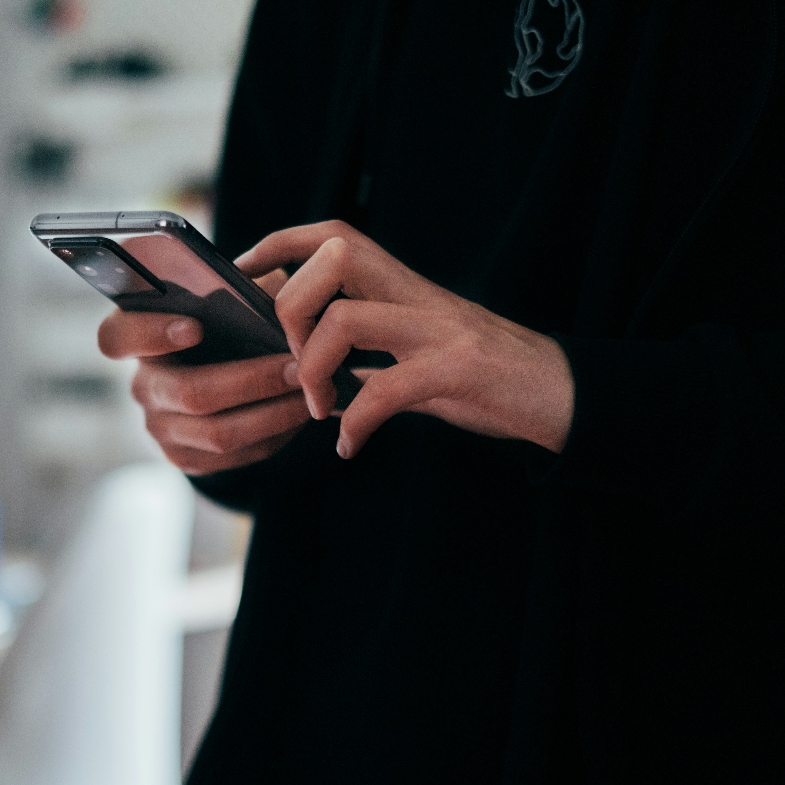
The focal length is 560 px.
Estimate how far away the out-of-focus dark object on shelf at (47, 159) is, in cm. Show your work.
Opposite edges: (13, 158), (73, 158)
Actual size ≈ 26.6 cm
Size in pixels = 73 − 13 = 60 px
Depth = focal length × actual size ÷ size in pixels = 560 × 26.6 ÷ 60 = 248.3 cm
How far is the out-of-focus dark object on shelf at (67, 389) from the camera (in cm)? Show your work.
Opposite edges: (31, 384), (112, 390)
Actual size ≈ 38.8 cm
Size in pixels = √((112 − 31)² + (390 − 384)²) = 81 px
Depth = focal length × actual size ÷ size in pixels = 560 × 38.8 ÷ 81 = 268.2 cm
